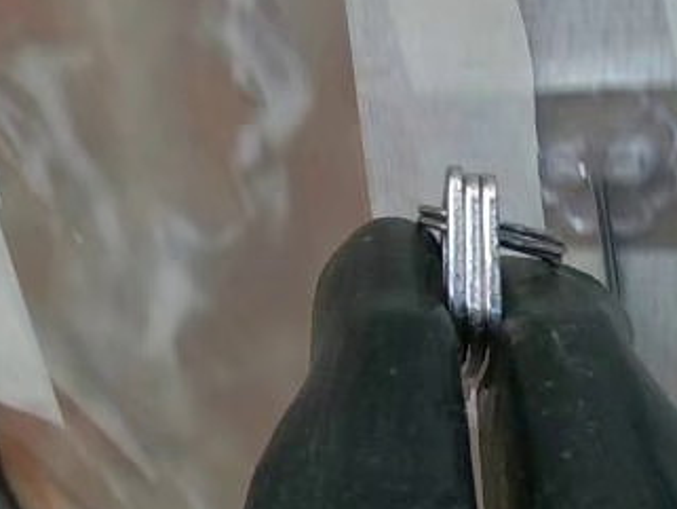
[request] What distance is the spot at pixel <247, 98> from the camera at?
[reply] 166 millimetres
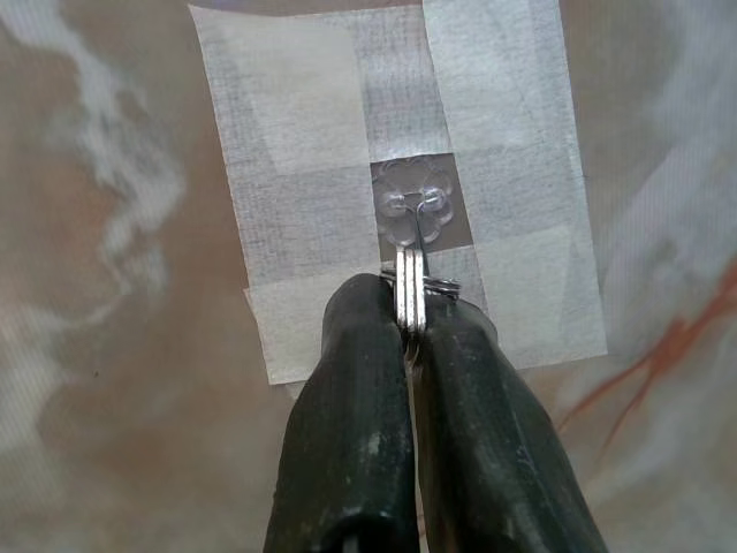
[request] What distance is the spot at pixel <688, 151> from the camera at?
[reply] 132 millimetres
